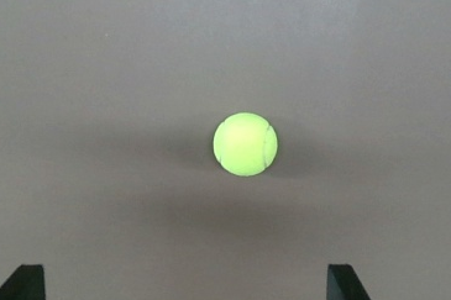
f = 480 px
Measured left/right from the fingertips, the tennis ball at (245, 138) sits 3.7 cm to the right.
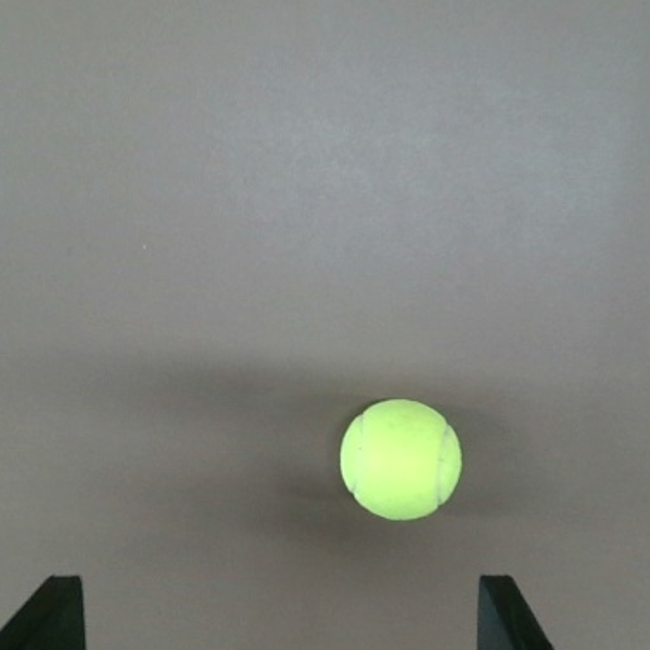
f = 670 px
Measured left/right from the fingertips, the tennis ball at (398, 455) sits 4.8 cm to the right.
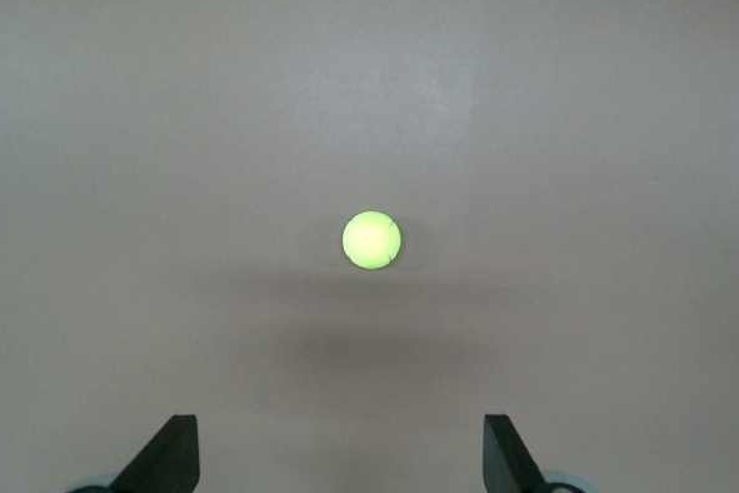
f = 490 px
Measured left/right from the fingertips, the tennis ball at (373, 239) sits 1.0 cm to the right.
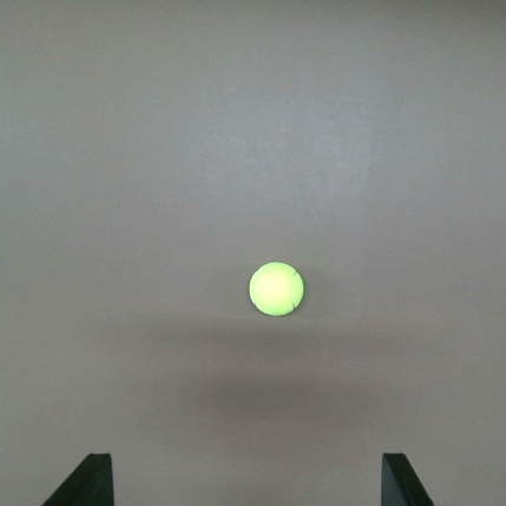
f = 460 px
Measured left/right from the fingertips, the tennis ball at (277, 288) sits 1.0 cm to the right.
